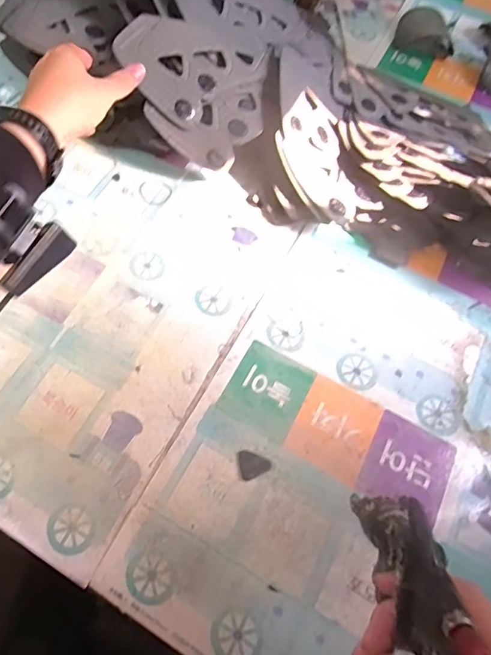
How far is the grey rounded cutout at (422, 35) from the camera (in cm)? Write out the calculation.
Edges: (392, 42), (452, 42)
True size ≈ 9.4 cm
Size in the image = 452 - 392 = 60 px
Focal length ≈ 460 px
Depth = focal length · true size / size in the image = 460 · 9.4 / 60 = 72.1 cm
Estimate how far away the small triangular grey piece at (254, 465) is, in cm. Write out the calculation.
Edges: (236, 465), (272, 465)
True size ≈ 3.2 cm
Size in the image = 272 - 236 = 36 px
Depth = focal length · true size / size in the image = 460 · 3.2 / 36 = 40.9 cm
